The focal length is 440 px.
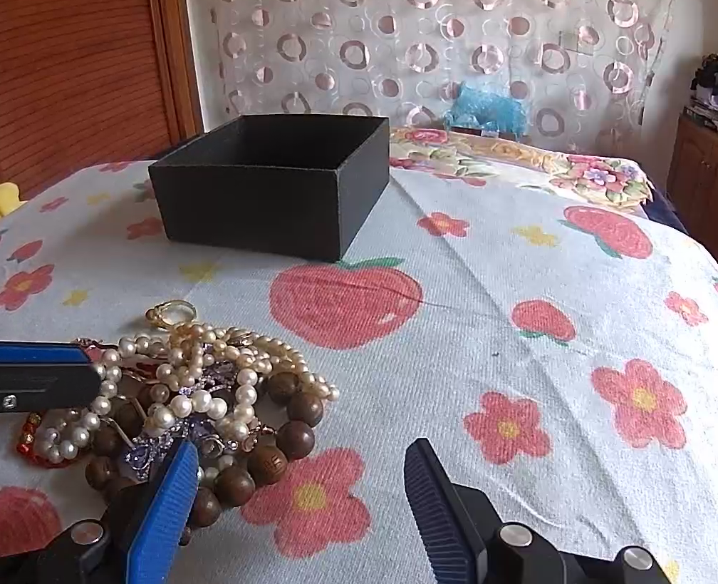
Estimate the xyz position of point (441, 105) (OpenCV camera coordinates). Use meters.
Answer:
(0.419, -0.907, 1.976)

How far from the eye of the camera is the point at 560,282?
24.3cm

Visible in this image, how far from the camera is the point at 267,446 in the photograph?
0.14 meters

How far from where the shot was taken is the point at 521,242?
0.28 m

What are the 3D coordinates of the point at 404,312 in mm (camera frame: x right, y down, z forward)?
(23, 10, 217)

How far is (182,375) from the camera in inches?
5.62

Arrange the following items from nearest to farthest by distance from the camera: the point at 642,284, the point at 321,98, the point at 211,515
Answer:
1. the point at 211,515
2. the point at 642,284
3. the point at 321,98

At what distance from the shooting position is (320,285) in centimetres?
23.6

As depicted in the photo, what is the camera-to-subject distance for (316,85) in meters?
2.04

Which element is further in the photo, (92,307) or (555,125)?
(555,125)

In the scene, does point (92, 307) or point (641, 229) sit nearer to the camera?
point (92, 307)

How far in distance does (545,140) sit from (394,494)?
2.12 m

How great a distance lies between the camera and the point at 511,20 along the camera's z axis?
5.394ft

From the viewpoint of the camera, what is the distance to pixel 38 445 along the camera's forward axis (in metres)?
0.13

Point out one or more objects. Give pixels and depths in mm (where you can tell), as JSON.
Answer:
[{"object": "pearl necklace", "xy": [203, 403]}, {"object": "open black box", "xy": [261, 208], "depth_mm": 246}, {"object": "brown wooden bead bracelet", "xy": [295, 407]}, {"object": "gold ring", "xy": [170, 311]}]

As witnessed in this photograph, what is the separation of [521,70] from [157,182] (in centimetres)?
201.8

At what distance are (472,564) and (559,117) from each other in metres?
2.16

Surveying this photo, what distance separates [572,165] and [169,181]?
4.223 feet
